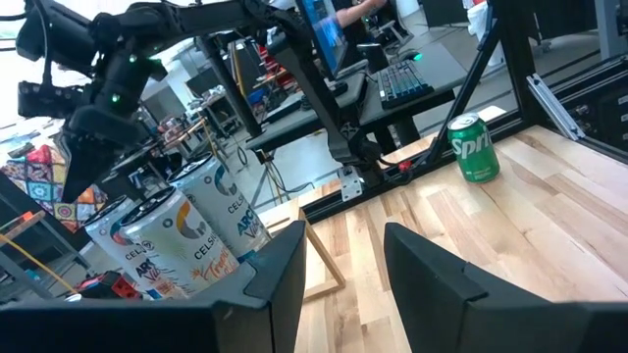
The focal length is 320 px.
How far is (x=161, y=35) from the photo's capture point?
425 mm

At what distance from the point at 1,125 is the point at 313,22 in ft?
17.34

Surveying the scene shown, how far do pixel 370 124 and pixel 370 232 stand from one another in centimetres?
45.9

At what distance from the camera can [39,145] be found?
14.612ft

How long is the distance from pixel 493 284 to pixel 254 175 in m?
3.92

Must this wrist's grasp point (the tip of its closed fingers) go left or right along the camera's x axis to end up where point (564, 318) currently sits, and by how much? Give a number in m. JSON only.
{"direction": "right", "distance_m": 0.020}

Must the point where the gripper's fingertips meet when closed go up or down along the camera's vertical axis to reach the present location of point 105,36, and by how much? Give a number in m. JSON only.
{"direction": "up", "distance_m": 0.197}

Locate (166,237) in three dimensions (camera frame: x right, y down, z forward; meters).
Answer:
(-0.125, 0.048, 0.263)

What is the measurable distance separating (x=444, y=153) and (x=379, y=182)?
0.16 m

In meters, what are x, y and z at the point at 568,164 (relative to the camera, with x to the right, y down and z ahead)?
(0.426, -0.026, 0.532)

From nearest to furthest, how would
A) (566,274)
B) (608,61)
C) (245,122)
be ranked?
1. (566,274)
2. (608,61)
3. (245,122)

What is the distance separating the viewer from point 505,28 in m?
0.59

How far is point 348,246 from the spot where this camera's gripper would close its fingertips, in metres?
0.55

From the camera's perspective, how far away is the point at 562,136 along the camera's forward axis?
59.6cm

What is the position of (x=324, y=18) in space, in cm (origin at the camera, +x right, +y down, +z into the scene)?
(2.7, -59.1, 115.8)

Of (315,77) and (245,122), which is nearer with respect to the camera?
(315,77)

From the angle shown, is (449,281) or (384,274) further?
(384,274)

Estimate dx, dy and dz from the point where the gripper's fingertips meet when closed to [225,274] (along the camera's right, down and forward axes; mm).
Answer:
(-95, 69, 184)

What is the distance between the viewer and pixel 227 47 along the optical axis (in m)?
1.15

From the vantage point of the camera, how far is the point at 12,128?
4.28m

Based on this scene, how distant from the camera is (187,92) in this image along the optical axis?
15.508 ft

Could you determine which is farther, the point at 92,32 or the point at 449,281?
the point at 92,32

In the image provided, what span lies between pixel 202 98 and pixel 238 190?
194.98 inches

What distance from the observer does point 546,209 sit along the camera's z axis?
18.85 inches

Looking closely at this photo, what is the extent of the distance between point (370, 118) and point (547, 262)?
68.2 centimetres

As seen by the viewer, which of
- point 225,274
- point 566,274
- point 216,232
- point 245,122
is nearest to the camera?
point 225,274

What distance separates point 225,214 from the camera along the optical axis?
324mm
